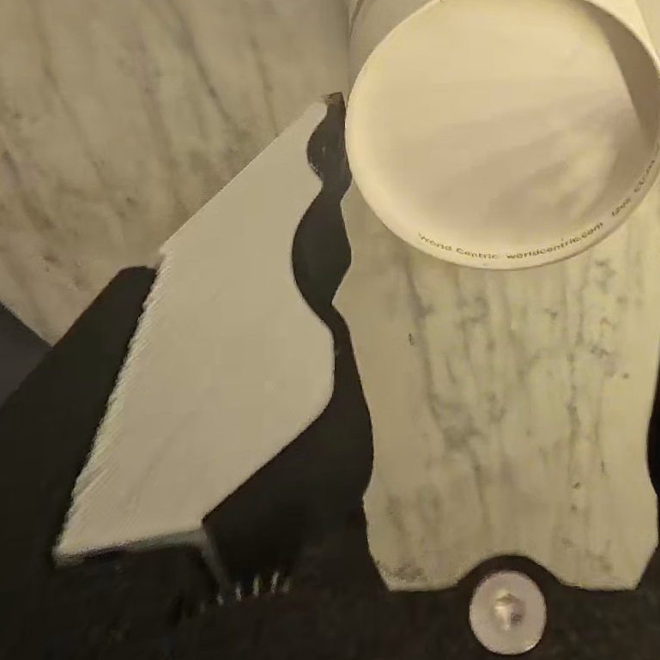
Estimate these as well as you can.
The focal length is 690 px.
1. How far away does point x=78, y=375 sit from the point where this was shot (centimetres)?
About 8.8 centimetres
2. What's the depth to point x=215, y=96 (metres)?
About 0.292 metres
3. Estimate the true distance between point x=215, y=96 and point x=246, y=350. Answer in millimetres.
About 231 millimetres
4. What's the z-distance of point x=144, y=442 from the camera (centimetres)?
About 7.9 centimetres
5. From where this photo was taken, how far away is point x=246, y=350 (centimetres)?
About 8.6 centimetres
